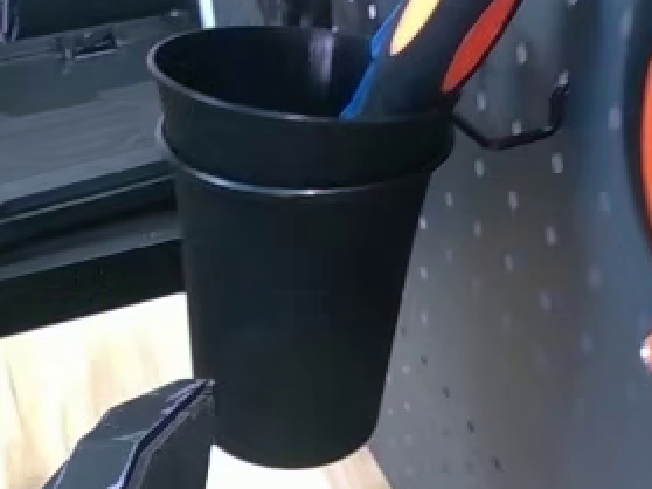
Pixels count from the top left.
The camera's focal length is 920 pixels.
Prompt: Which is farther from the spot the photo was taken from, point 379,153 or point 148,263?
a) point 148,263 b) point 379,153
Response: a)

Prompt: Give me the depth of point 328,174.
a) 9.2 inches b) 4.5 inches
Response: a)

Prompt: Please report the distance between the lens and point 412,197.
a) 20.0 inches b) 4.8 inches c) 9.8 inches d) 2.4 inches
Response: c)

